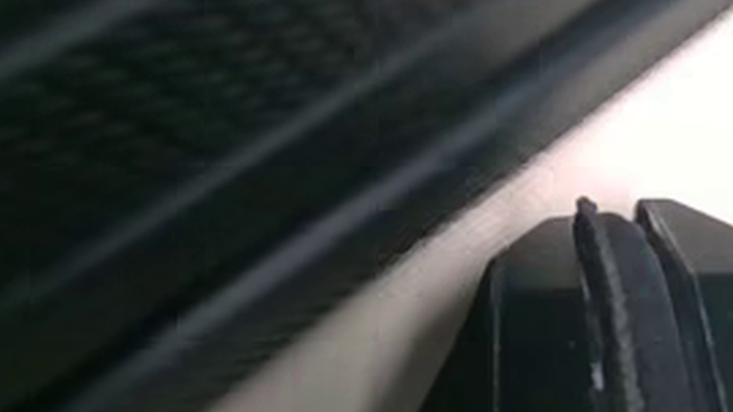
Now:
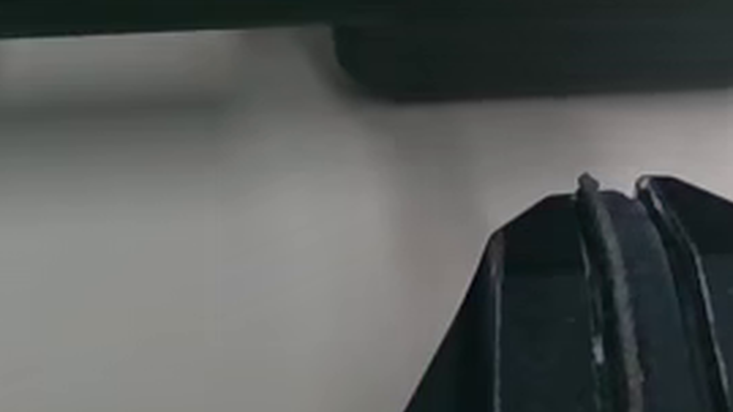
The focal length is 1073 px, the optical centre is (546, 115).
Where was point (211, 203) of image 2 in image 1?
out of view
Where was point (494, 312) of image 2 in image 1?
on the gripper
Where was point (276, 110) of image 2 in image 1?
out of view
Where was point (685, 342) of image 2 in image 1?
on the gripper
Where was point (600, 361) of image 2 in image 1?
on the gripper
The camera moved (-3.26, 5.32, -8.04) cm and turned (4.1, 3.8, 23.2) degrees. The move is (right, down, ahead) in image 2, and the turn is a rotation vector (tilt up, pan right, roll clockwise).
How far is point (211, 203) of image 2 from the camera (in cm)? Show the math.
In image 1: out of view, so can't triangulate
Depth by eye ≈ 13.2 cm
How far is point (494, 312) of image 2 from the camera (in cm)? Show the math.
In image 1: it moves with the camera, so can't triangulate
Depth by eye ≈ 6.9 cm
